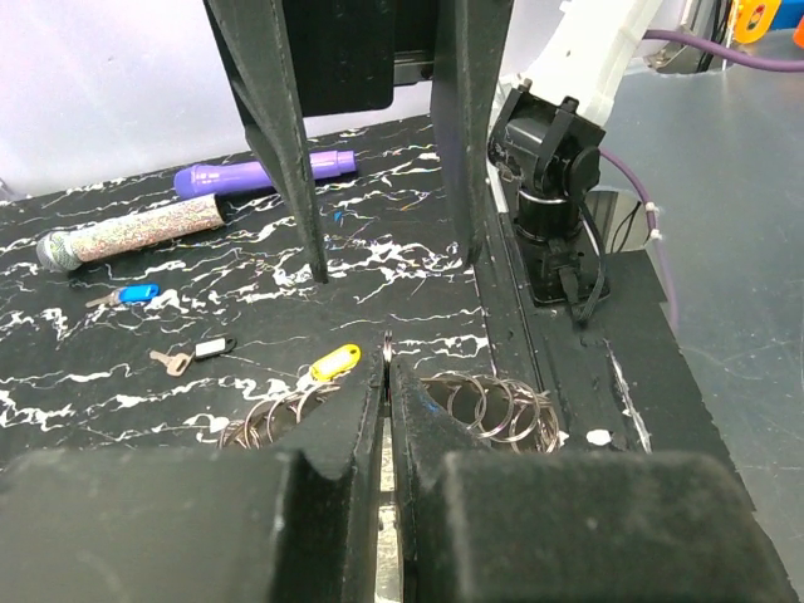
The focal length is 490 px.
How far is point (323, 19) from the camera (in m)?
0.164
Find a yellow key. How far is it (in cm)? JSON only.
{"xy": [339, 357], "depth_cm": 46.6}
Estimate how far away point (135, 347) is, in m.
0.525
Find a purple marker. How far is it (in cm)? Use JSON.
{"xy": [196, 181], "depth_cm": 61.5}
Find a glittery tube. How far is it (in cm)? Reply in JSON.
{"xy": [135, 231], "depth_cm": 59.7}
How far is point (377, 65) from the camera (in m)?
0.182
